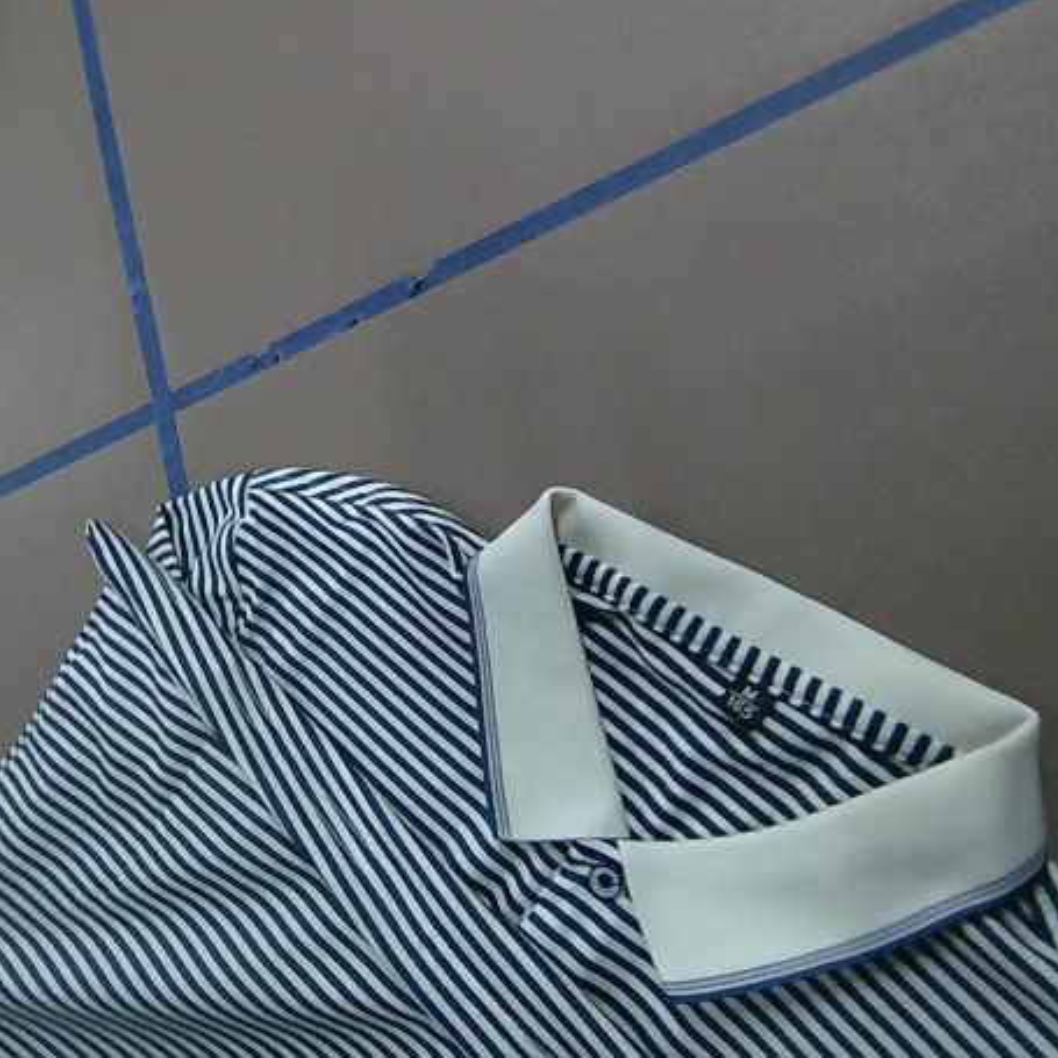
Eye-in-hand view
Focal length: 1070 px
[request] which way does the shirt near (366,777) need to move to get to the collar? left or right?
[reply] right
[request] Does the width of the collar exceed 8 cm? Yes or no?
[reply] Yes
